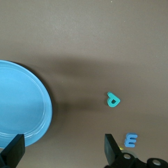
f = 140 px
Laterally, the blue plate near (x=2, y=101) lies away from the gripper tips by 142mm to the left.
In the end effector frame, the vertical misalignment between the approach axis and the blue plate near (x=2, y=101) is 17mm up.
